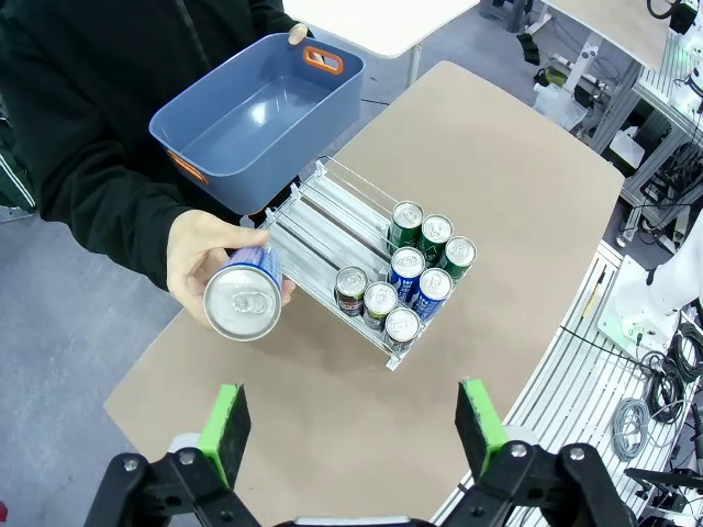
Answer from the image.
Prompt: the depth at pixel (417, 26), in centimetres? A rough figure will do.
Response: About 105 cm.

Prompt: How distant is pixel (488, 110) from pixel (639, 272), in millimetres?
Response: About 603 mm.

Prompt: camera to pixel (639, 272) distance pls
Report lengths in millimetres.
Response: About 877 mm.

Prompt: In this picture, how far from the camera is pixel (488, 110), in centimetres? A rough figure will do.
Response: About 91 cm.

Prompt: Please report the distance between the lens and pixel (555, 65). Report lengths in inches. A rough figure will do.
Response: About 90 in.

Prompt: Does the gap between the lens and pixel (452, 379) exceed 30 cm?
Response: Yes.

